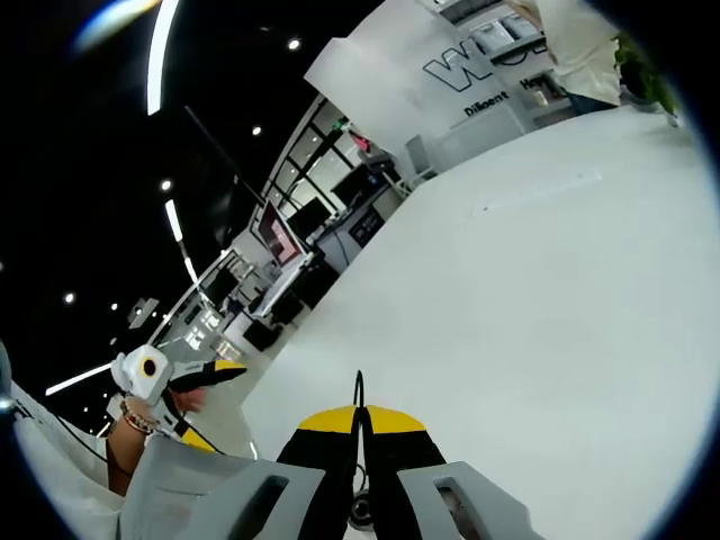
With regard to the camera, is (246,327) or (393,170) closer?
(393,170)

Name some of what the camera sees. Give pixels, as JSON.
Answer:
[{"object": "ring", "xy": [359, 388]}]

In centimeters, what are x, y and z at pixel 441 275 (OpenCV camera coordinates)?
(12.7, -2.2, 36.6)

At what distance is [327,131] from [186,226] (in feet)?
9.553

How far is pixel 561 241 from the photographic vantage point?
214mm

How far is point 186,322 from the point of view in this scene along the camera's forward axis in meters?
4.390

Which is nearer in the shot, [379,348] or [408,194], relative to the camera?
[379,348]

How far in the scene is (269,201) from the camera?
72.7 cm

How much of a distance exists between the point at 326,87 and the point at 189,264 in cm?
427.8

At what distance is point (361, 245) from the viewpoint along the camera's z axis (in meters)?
2.280

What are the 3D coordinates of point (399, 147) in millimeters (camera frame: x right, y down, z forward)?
(391, -1457, 2123)

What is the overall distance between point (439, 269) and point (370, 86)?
8.131 ft

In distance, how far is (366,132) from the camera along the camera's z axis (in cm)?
215.9

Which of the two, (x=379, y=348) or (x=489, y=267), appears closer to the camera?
(x=489, y=267)

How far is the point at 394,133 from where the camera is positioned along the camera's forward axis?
204.2cm

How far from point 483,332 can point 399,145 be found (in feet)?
7.995

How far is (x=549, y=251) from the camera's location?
221 mm

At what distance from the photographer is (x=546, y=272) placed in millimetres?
208
